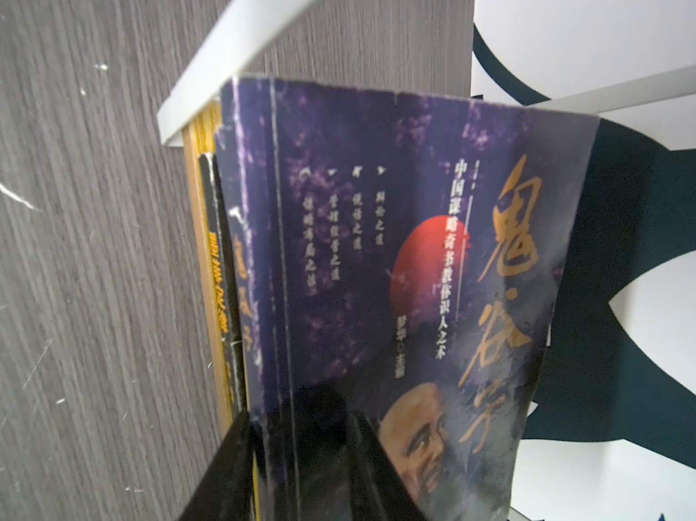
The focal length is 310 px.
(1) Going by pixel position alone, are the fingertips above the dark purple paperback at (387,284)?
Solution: No.
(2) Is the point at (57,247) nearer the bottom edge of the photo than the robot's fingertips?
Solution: No.
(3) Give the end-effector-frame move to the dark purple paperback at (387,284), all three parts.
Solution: Should be 0.020m right, 0.043m up and 0.008m forward.
